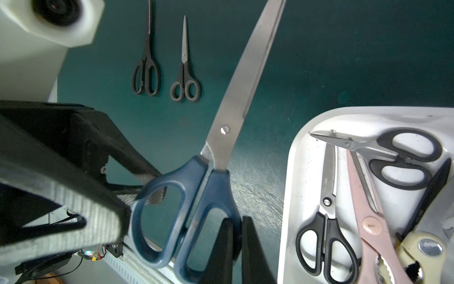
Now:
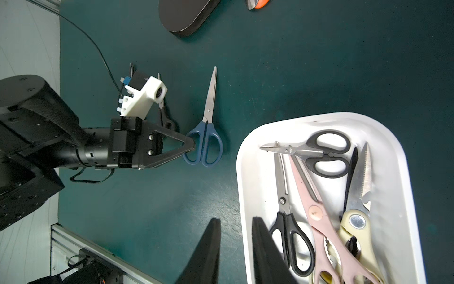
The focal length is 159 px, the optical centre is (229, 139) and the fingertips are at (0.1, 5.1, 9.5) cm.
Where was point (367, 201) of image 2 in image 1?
[450, 227]
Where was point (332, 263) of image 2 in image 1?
out of view
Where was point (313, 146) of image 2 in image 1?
[386, 146]
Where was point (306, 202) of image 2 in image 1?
[362, 211]
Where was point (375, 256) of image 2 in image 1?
out of view
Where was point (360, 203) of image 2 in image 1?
[440, 228]
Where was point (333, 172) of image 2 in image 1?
[404, 182]
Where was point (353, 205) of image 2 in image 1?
[427, 227]
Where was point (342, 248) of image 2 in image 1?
[400, 273]
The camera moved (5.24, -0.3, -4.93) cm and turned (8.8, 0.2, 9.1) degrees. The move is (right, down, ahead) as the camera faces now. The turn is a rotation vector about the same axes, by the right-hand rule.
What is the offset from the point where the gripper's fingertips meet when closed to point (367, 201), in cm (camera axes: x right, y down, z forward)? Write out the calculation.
Match in image 1: (450, 227)
Lens distortion: small
Corrected for the turn = (450, 227) rotated by (-8.8, -0.2, -9.1) degrees = (481, 220)
Parallax in x = 481 − 367 = 114 px
Pixels from centre = 481 − 229 = 252 px
Depth = (focal length × move right − pixels from centre × move ahead) / parallax = (159 × 5.24 − 252 × (-4.93)) / 114 = (833.16 − (-1242.36)) / 114 = 2075.52 / 114 = 18.2 cm
Right of the camera ≈ 15.9 cm
Down from the camera ≈ 6.6 cm
From the fingertips = (right, down, depth) − fingertips = (15.9, 6.6, 18.2) − (0.1, 5.1, 9.5) = (15.8, 1.5, 8.7) cm
Would the fingertips close on that exact spot? no
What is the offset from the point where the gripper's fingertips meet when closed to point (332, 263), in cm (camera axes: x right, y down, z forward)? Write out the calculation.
Match in image 1: out of view, so can't triangulate
Depth ≈ 19.0 cm
Right of the camera ≈ 12.4 cm
Down from the camera ≈ 13.7 cm
From the fingertips = (right, down, depth) − fingertips = (12.4, 13.7, 19.0) − (0.1, 5.1, 9.5) = (12.3, 8.6, 9.5) cm
Would the fingertips close on that exact spot? no
